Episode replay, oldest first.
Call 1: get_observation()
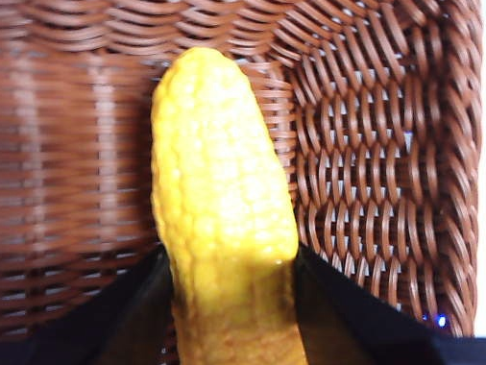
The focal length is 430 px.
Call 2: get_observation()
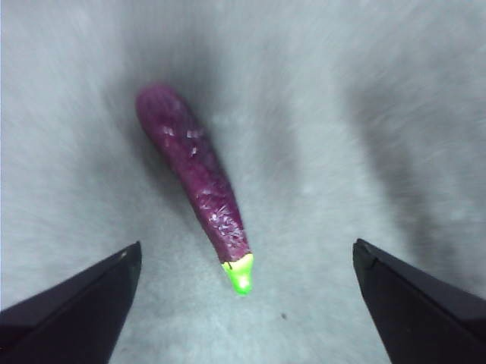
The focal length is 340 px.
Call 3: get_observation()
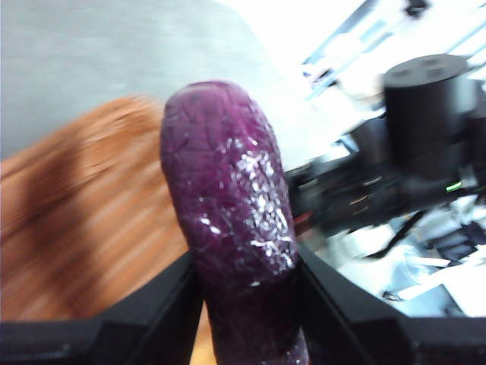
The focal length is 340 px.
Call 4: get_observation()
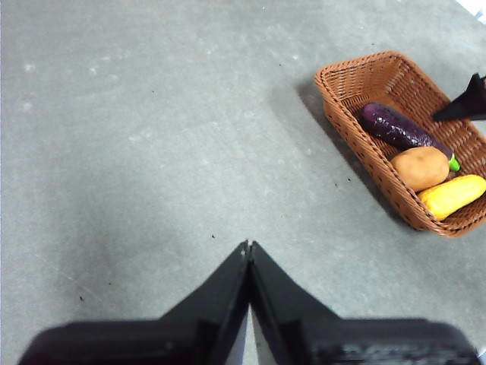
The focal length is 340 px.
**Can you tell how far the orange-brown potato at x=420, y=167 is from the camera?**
438 mm.

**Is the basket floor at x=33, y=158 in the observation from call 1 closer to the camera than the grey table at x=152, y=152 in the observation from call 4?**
Yes.

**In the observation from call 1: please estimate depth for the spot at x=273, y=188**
123 mm.

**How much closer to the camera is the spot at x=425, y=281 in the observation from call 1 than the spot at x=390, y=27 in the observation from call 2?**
214 mm.

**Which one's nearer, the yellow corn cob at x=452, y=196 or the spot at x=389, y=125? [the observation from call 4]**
The yellow corn cob at x=452, y=196.

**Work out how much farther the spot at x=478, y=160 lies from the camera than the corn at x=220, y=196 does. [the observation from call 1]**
36 mm.

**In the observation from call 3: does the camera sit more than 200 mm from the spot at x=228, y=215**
No.

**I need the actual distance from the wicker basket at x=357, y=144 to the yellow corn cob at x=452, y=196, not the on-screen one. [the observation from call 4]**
132 mm.

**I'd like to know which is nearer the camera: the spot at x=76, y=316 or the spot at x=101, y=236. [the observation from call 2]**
The spot at x=76, y=316.

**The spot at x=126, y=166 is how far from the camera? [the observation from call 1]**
158 mm.

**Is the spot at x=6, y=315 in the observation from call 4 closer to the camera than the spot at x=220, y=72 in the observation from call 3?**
Yes.

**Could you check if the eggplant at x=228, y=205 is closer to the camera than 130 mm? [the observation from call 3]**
Yes.

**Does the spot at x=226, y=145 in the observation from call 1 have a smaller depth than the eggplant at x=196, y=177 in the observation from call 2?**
Yes.

